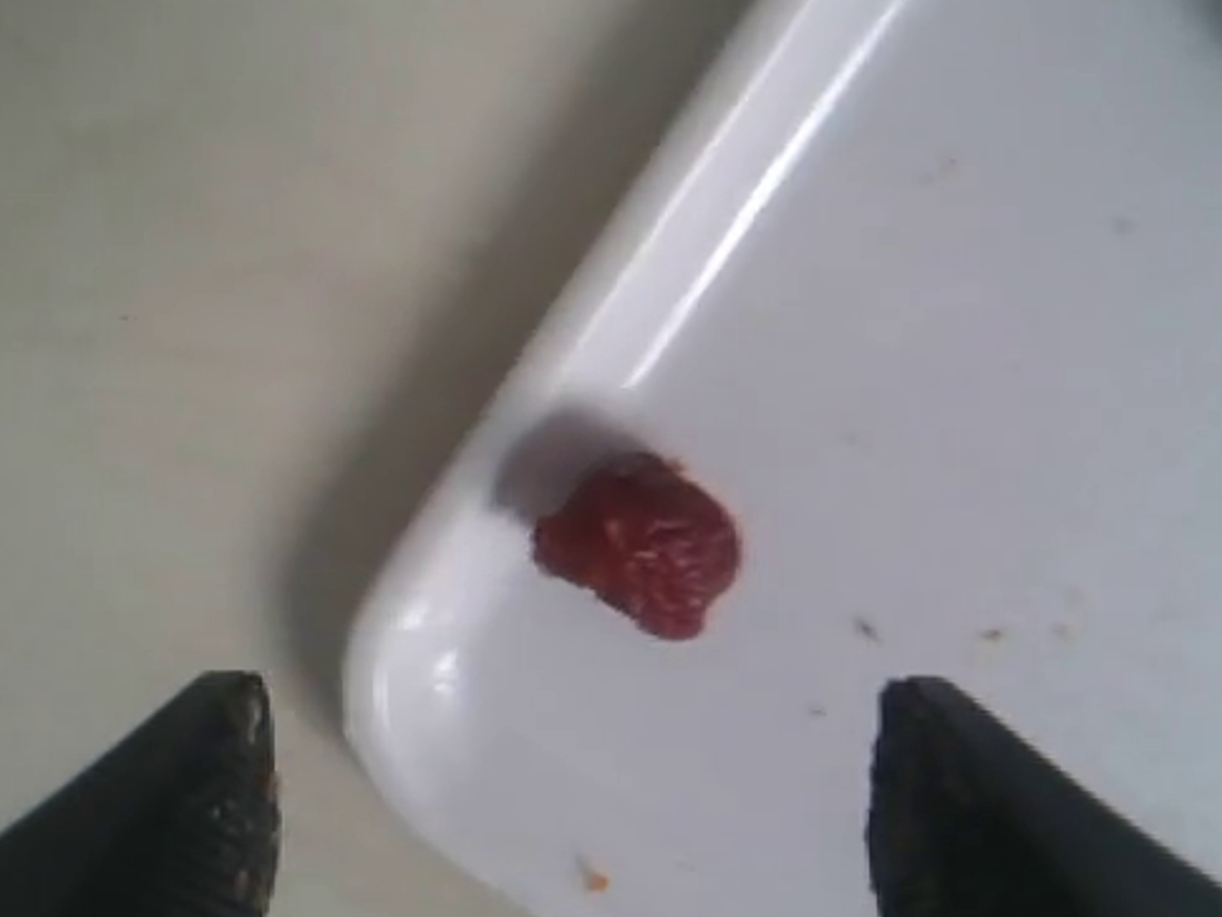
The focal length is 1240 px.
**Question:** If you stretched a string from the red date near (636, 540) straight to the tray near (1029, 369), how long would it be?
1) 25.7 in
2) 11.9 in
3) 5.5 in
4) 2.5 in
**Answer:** 4

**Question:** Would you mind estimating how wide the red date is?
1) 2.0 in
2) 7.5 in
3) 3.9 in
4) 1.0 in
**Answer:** 4

